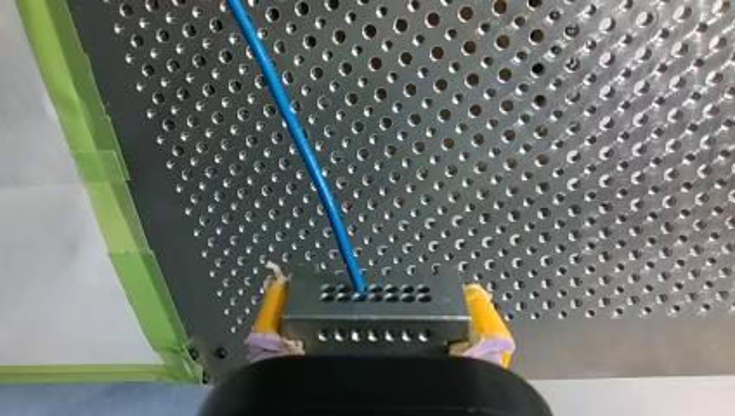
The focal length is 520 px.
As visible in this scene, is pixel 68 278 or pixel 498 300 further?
pixel 68 278

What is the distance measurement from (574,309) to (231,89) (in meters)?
0.303

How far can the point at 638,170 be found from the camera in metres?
0.346

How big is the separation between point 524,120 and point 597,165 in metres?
0.058

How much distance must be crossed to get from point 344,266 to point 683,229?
246mm

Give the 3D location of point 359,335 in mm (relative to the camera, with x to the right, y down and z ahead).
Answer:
(-2, 25, 115)

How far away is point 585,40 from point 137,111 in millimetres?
308

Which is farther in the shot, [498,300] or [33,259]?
[33,259]

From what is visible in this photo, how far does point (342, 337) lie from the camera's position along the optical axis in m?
0.116

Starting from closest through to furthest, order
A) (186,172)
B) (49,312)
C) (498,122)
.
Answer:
(498,122) < (186,172) < (49,312)

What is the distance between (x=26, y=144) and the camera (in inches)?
16.54

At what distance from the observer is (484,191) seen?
0.375 meters

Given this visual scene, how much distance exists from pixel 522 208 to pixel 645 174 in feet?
0.265

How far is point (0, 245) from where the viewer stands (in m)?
0.483

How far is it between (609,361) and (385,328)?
372 millimetres

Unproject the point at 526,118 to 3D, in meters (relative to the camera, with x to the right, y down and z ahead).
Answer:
(0.103, -0.068, 0.343)

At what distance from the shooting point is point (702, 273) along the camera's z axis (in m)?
0.373

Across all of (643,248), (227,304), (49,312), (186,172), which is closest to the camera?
(643,248)

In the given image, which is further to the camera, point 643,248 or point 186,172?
point 186,172

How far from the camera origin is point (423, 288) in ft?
0.397

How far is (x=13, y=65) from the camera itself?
38.8 cm

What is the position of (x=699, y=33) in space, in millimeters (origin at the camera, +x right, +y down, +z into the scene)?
(191, -109, 302)

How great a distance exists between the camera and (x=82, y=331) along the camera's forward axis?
20.20 inches
